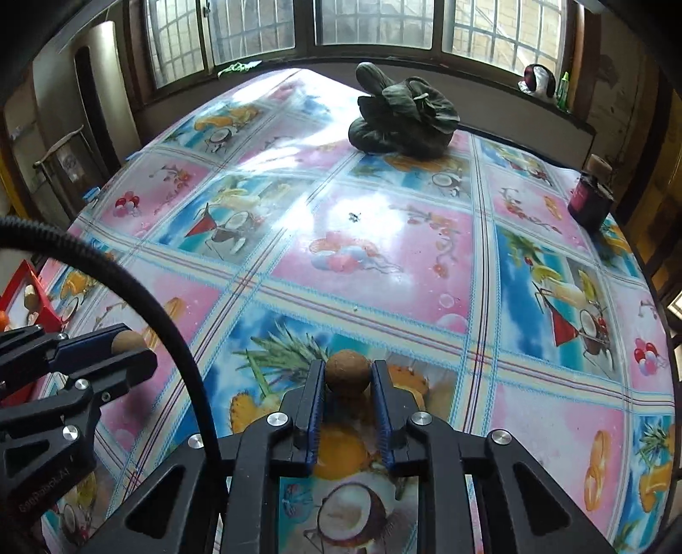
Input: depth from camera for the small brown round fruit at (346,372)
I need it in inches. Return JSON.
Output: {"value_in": 4.4}
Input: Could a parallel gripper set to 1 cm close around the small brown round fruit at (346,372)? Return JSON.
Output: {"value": false}
